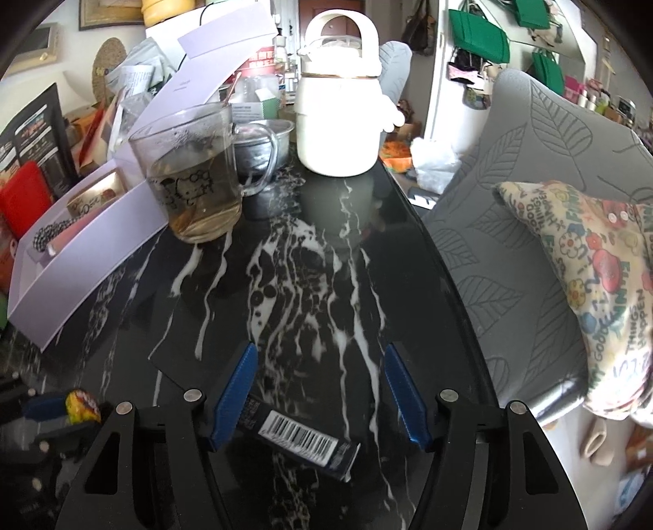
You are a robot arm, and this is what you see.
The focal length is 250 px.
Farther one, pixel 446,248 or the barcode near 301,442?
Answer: pixel 446,248
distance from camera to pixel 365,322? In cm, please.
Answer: approx. 15.8 centimetres
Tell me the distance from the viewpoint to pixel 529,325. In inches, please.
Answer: approx. 8.3 inches
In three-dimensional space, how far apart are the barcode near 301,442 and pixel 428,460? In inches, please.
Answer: approx. 2.8 inches
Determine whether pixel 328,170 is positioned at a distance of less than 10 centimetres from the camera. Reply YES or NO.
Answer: NO
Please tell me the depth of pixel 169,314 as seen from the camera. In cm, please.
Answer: approx. 16.0 centimetres
